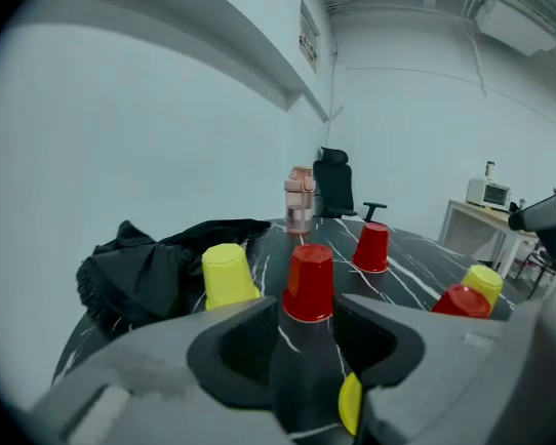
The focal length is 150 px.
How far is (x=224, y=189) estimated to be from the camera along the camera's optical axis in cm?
64.7

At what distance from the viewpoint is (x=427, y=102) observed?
849 mm

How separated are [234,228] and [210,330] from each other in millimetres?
295

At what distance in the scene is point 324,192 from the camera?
1.317 m

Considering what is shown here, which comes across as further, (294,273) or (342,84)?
(342,84)

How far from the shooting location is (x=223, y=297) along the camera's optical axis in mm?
169

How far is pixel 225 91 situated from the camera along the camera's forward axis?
1.695 ft

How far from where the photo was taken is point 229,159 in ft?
2.087

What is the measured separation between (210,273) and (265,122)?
88.0cm

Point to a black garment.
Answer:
(137, 280)

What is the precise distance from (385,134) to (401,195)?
0.655m

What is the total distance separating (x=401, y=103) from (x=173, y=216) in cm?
201.9

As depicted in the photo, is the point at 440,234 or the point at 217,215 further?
the point at 440,234

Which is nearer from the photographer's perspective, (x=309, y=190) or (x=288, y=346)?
(x=288, y=346)

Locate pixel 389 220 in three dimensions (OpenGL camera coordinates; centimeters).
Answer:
(119.9, 1.0, -141.1)

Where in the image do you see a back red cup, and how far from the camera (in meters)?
[308,282], 0.159 meters

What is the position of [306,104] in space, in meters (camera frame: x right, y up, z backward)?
(0.182, 0.872, -0.945)

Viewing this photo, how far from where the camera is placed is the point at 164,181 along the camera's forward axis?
426mm

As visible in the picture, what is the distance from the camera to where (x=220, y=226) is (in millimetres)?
346
